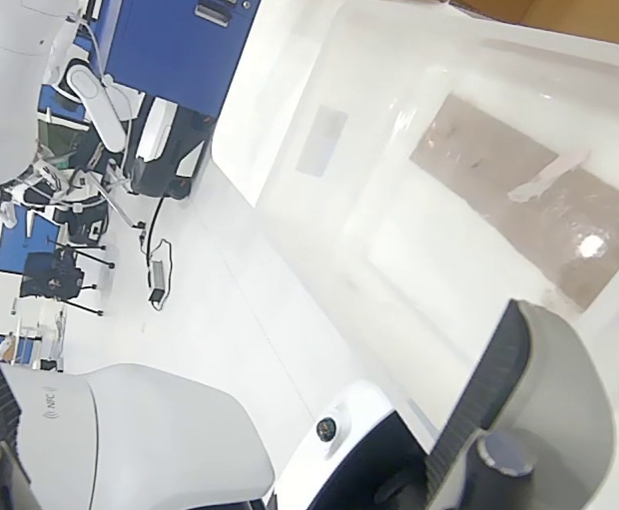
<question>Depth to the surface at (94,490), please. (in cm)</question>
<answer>34.9 centimeters</answer>
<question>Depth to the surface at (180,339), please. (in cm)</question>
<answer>229.4 centimeters</answer>
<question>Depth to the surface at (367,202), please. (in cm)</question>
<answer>46.7 centimeters</answer>
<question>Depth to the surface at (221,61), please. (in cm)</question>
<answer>145.5 centimeters</answer>
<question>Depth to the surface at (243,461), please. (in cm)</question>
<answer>45.0 centimeters</answer>
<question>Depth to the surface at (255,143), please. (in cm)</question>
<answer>67.5 centimeters</answer>
